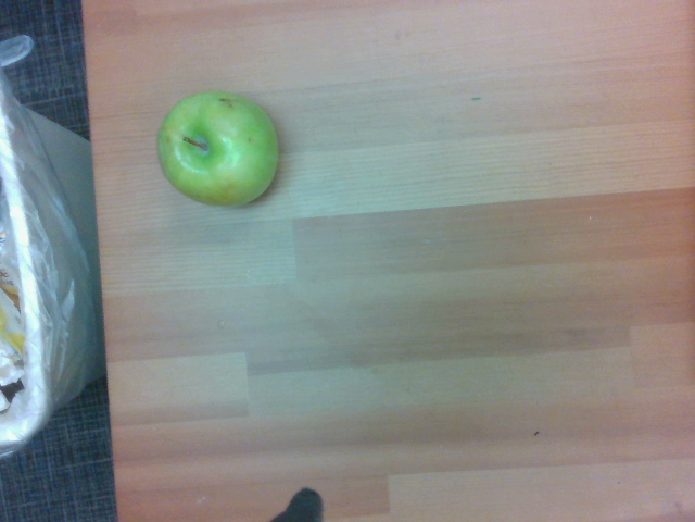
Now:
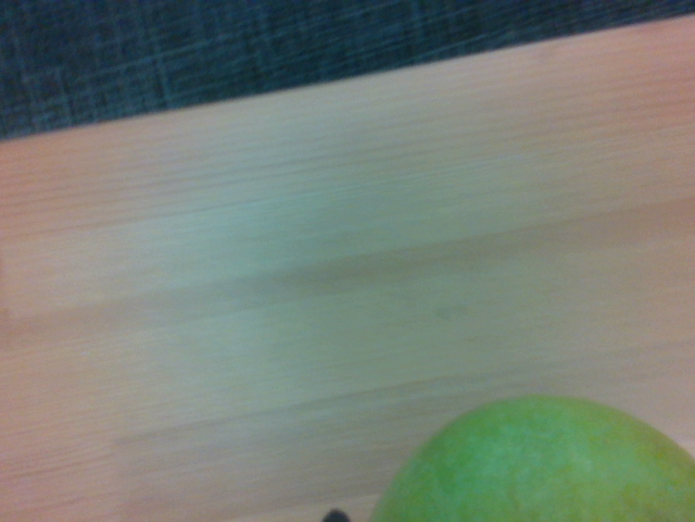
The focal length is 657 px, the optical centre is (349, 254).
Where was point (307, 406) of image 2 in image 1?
[308, 87]
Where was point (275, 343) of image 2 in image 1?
[292, 45]
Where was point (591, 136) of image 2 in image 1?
out of view
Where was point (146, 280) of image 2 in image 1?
[220, 0]
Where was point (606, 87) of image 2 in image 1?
out of view
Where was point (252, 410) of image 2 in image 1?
[274, 87]
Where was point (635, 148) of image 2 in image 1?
out of view
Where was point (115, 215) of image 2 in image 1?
out of view
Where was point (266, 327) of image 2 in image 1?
[288, 35]
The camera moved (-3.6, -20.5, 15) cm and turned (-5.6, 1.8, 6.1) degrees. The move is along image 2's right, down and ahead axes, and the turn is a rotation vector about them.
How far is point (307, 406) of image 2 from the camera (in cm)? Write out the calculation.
In image 1: (308, 87)
Lens distortion: small
Corrected for the turn = (308, 87) rotated by (5.6, -1.8, -6.1) degrees = (264, 23)
Disparity in y = 23 - 406 = -383 px
Pixels from centre = 23 - 254 = -231 px
Depth = (focal length · move down - pixels from centre · move ahead) / disparity = (657 · (-20.5) - (-231) · 15) / (-383) = (-13468.5 - (-3465)) / (-383) = -10003.5 / (-383) = 26.1 cm
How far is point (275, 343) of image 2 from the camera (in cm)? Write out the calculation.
In image 1: (292, 45)
Lens distortion: small
Corrected for the turn = (292, 45) rotated by (5.6, -1.8, -6.1) degrees = (242, -20)
Disparity in y = -20 - 343 = -363 px
Pixels from centre = -20 - 254 = -274 px
Depth = (focal length · move down - pixels from centre · move ahead) / disparity = (657 · (-20.5) - (-274) · 15) / (-363) = (-13468.5 - (-4110)) / (-363) = -9358.5 / (-363) = 25.8 cm
